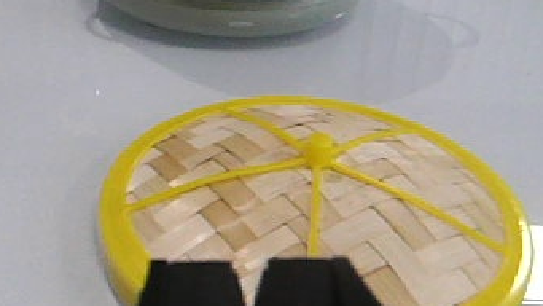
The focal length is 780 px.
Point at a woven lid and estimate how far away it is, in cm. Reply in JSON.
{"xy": [252, 180], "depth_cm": 38.4}
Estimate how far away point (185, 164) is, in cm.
40.7
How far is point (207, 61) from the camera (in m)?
0.584
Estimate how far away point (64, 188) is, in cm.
43.0
